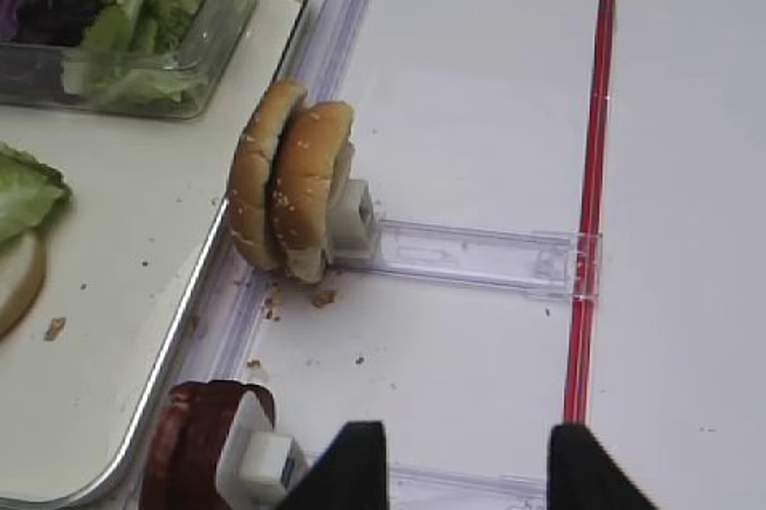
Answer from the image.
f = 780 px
Distance of the tray near (50, 416) from the gripper fingertips (cm)? Answer in JSON.
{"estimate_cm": 30.4}
